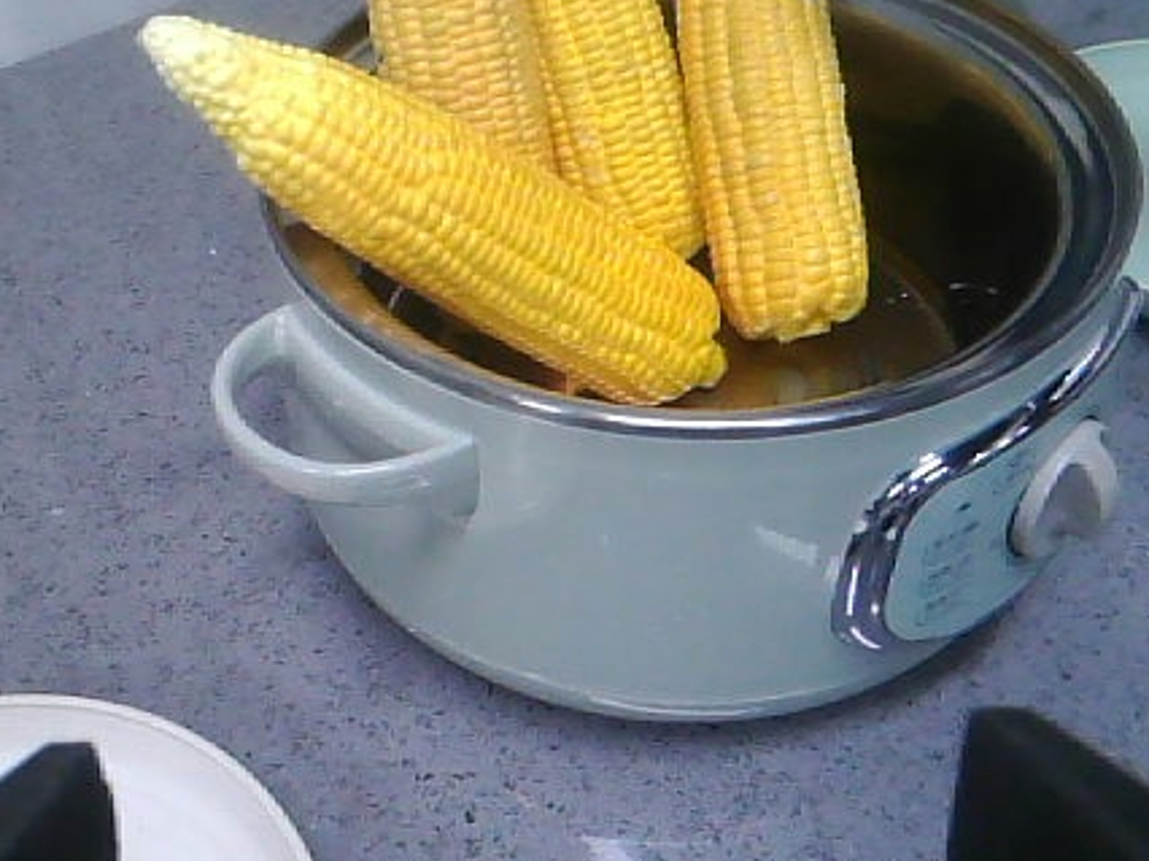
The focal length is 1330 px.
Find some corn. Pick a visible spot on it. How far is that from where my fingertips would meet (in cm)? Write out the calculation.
Where the fingertips would meet: pixel (533, 805), depth ≈ 12.0 cm
Corn: pixel (473, 225), depth ≈ 34.4 cm
Forward = object depth - fingertip depth = 34.4 - 12.0 = 22.4 cm
Right of the fingertips ≈ -1.5 cm
Down from the fingertips ≈ -9.4 cm
Total distance = √(forward² + right² + down²) = √(22.4² + (-1.5)² + (-9.4)²) = 24.3 cm
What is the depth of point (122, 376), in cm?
51.5
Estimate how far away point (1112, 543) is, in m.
0.44
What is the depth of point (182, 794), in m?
0.37
